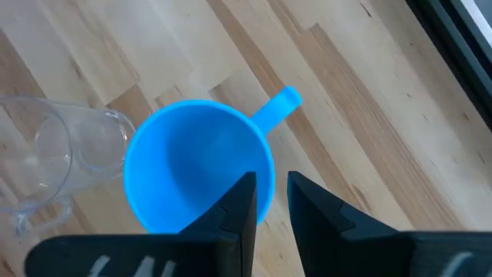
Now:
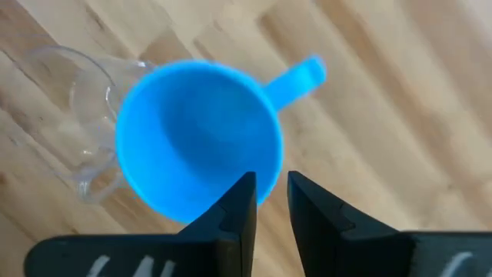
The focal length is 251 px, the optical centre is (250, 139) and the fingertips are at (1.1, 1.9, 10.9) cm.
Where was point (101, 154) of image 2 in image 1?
[53, 188]
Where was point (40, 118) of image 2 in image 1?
[3, 146]
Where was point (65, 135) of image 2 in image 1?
[27, 167]
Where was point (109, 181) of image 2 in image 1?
[54, 215]
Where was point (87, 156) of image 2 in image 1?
[41, 188]
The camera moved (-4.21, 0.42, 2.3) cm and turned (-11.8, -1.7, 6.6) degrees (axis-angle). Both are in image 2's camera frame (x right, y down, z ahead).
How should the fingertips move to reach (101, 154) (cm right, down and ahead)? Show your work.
Match in image 1: (53, 188)
Lens distortion: small
With the camera's turn undone = (53, 188) rotated by (11.8, 1.7, -6.6) degrees = (73, 156)
Disparity in x = 73 - 101 = -28 px
Pixels from centre = 73 - 250 = -177 px
Depth = (focal length * move right - pixels from centre * move ahead) / disparity = (251 * (-4.21) - (-177) * 2.3) / (-28) = (-1056.71 - (-407.1)) / (-28) = -649.61 / (-28) = 23.2 cm
Right of the camera ~ -13.9 cm
Down from the camera ~ 1.3 cm
From the fingertips = (right, down, depth) - fingertips = (-13.9, 1.3, 23.2) - (1.1, 1.9, 10.9) = (-15.0, -0.6, 12.3) cm
Would the fingertips close on that exact spot? no
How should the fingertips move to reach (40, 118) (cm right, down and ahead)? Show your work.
Match in image 1: (3, 146)
Lens distortion: small
With the camera's turn undone = (3, 146) rotated by (11.8, 1.7, -6.6) degrees = (16, 122)
Disparity in x = 16 - 40 = -24 px
Pixels from centre = 16 - 250 = -234 px
Depth = (focal length * move right - pixels from centre * move ahead) / disparity = (251 * (-4.21) - (-234) * 2.3) / (-24) = (-1056.71 - (-538.2)) / (-24) = -518.51 / (-24) = 21.6 cm
Right of the camera ~ -18.3 cm
Down from the camera ~ -1.9 cm
From the fingertips = (right, down, depth) - fingertips = (-18.3, -1.9, 21.6) - (1.1, 1.9, 10.9) = (-19.4, -3.8, 10.7) cm
Would the fingertips close on that exact spot? no
